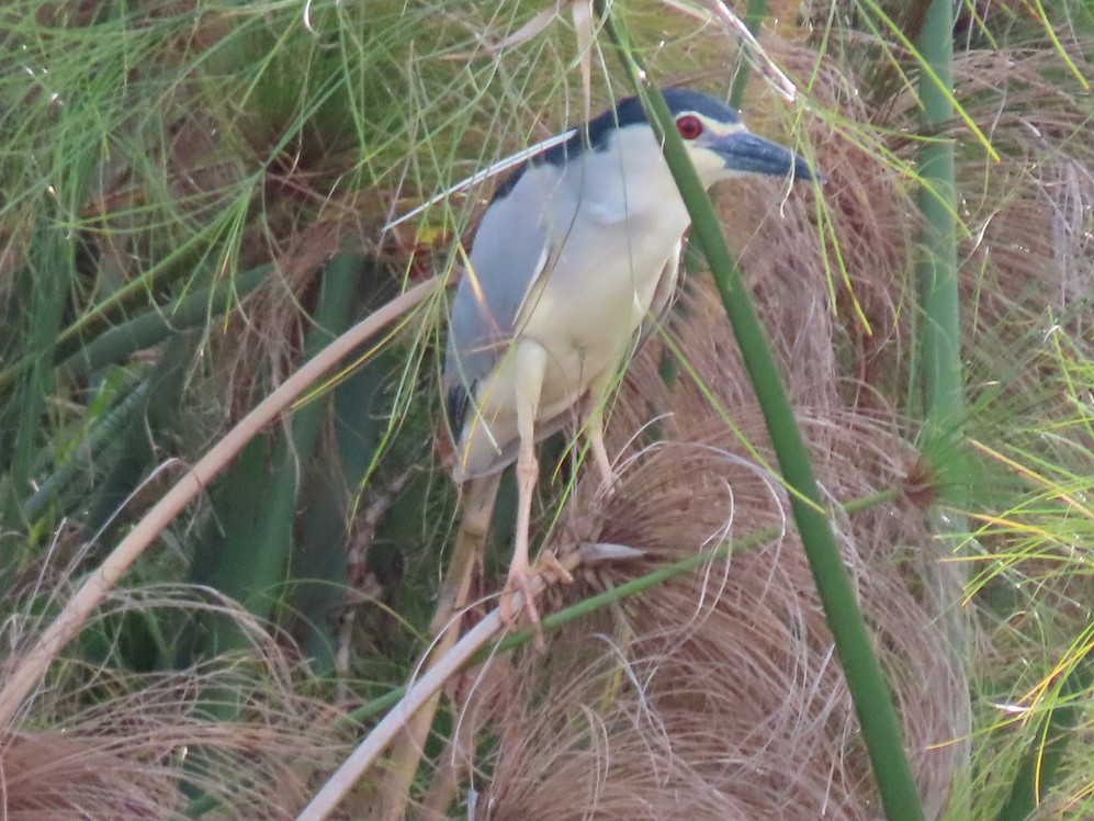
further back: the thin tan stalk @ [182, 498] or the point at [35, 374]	The point at [35, 374].
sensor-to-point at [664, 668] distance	5ft.
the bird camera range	5ft.
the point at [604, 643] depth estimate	5ft.
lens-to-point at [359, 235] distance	5ft.
